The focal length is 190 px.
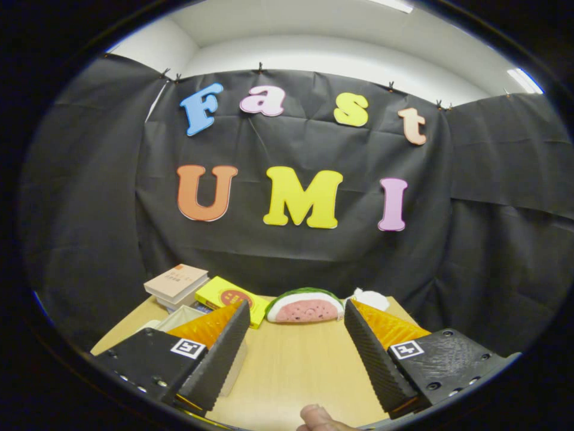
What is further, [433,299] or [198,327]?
[433,299]

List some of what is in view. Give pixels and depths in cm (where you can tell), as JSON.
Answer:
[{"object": "storage box", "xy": [180, 318], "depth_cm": 42.1}, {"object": "worktop", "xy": [299, 365]}]

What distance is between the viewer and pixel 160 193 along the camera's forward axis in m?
0.88

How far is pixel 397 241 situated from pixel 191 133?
129.0 cm

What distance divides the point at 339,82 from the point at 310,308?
1268 mm

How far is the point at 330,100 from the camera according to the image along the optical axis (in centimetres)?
83.4

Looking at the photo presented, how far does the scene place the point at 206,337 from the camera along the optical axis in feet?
0.26

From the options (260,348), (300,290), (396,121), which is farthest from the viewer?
(396,121)

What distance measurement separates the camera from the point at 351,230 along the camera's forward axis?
0.89m

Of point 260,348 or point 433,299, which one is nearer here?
point 260,348

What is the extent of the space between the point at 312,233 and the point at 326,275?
256 millimetres

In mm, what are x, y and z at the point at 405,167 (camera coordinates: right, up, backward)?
(611, 292, -839)

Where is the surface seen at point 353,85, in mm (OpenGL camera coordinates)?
(354, 859, -805)

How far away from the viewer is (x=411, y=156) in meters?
0.83

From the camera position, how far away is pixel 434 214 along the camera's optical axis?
2.703 ft

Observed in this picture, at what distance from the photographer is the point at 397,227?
0.86 metres

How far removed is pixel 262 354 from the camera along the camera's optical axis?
0.42 m

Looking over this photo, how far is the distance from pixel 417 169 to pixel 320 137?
1.775 feet
